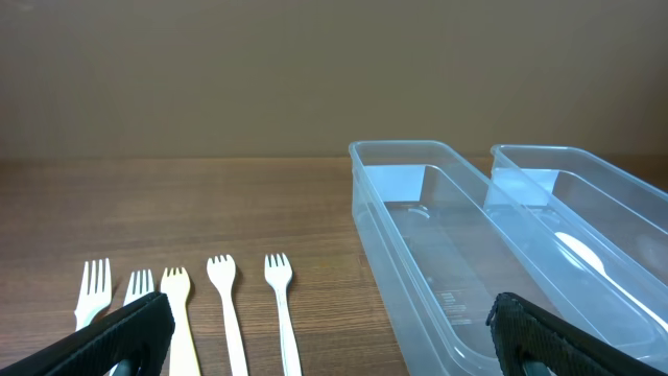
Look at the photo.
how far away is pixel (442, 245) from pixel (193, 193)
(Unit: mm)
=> 357
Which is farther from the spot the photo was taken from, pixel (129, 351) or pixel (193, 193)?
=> pixel (193, 193)
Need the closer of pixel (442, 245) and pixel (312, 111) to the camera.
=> pixel (442, 245)
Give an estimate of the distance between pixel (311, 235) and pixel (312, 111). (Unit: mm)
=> 260
